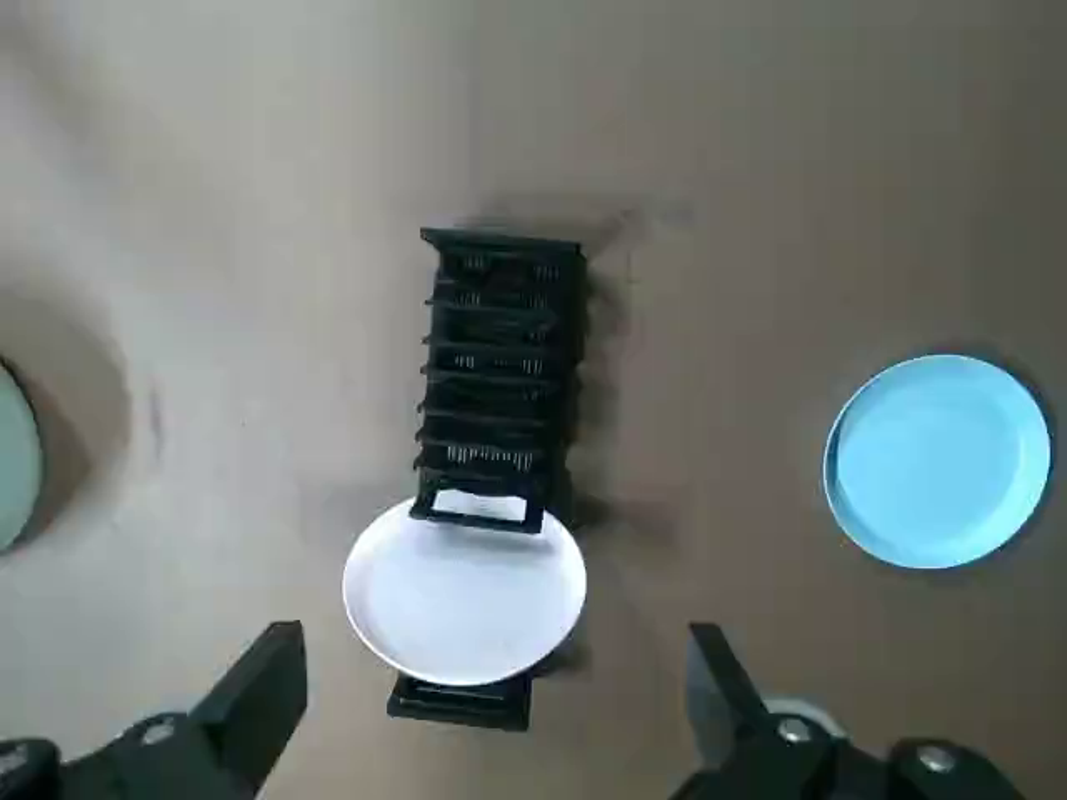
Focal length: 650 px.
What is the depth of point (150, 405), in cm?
59.5
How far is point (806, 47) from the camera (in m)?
0.515
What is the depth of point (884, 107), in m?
0.519
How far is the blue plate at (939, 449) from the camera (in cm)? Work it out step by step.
True span: about 18.7 cm
Edge pixels: (937, 355), (937, 567)
Span in pixels = 567 - 355 = 212 px
Depth = focal length * true span / span in pixels = 650 * 18.7 / 212 = 57.3 cm
